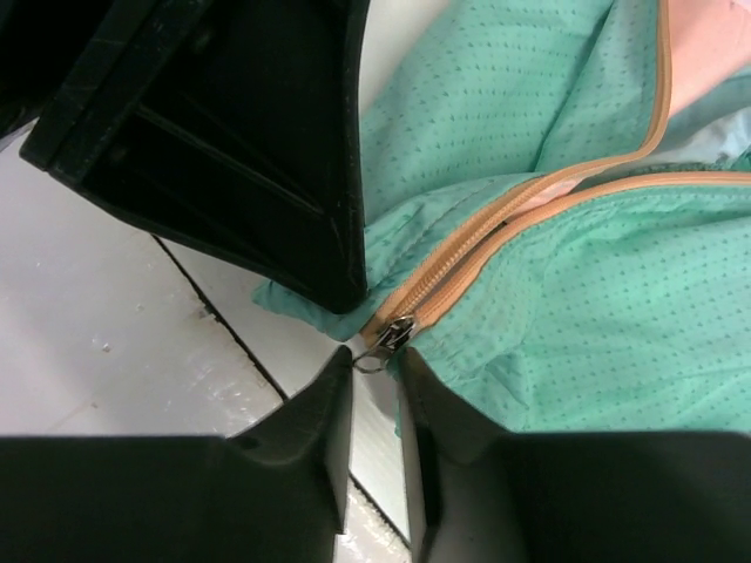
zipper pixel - (493, 241)
